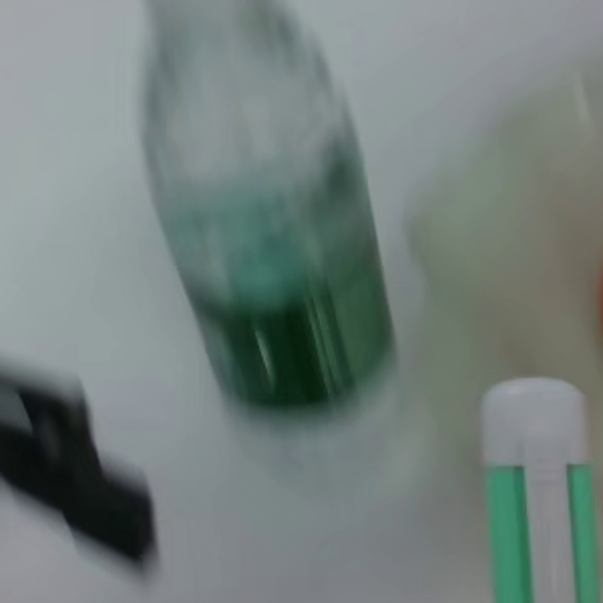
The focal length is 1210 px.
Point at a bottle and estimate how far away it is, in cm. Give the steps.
Position in the image: (254, 163)
Edges: (147, 166), (348, 115)
Size in pixels = √((348 − 147)² + (166 − 115)²) = 207 px
Real size ≈ 5.7 cm
Depth = focal length × real size ÷ size in pixels = 1210 × 5.7 ÷ 207 = 33.3 cm
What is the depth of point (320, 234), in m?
0.33
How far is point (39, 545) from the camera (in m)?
0.41
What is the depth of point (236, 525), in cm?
39.9
